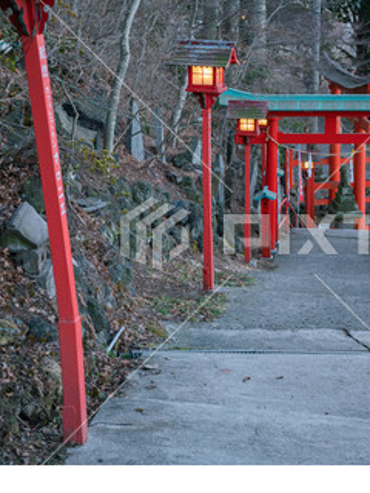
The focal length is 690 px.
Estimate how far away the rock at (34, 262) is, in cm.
657.4
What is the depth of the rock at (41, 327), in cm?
576.0
